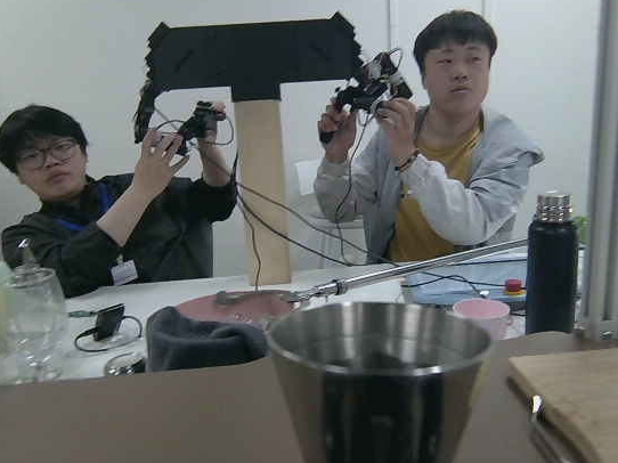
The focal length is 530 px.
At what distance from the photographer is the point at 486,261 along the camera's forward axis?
1.102 m

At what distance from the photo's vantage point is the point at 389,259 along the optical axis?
1544 mm

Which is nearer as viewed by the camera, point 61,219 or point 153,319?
point 153,319

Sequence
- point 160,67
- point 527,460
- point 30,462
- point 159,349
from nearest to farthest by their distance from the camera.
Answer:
1. point 527,460
2. point 30,462
3. point 159,349
4. point 160,67

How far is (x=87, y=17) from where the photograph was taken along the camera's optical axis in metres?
2.263

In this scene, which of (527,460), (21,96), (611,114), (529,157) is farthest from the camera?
(21,96)

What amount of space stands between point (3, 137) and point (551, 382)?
49.95 inches

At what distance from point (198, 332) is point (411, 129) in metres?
0.651

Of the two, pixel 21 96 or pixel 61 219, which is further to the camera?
pixel 21 96

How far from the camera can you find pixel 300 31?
3.500ft

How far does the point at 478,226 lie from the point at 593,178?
27.24 inches

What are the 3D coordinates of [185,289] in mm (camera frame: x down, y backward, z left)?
(128, -1189, 275)

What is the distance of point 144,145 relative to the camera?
3.974ft

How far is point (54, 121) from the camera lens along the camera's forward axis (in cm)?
128.7

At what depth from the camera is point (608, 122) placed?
508 mm

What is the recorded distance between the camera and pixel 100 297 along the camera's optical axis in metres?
1.189

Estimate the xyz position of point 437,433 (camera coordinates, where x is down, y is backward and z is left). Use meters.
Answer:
(0.071, -0.183, -0.045)

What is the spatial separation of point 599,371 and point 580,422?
91 mm

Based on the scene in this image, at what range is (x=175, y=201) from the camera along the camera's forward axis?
1.450 metres

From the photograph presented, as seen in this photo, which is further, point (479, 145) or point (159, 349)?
point (479, 145)

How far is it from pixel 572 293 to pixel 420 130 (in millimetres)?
762

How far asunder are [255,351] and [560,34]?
237.0 centimetres

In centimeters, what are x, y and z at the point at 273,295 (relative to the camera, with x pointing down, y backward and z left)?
(9.9, -81.4, 5.5)
